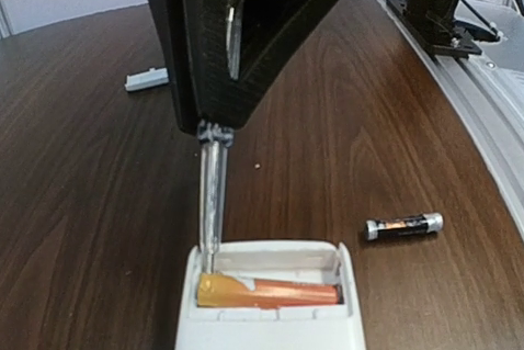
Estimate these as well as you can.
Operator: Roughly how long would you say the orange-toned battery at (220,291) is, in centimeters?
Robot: I'd say 4.3 cm.
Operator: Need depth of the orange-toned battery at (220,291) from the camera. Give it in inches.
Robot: Roughly 4.3 in from the viewpoint.
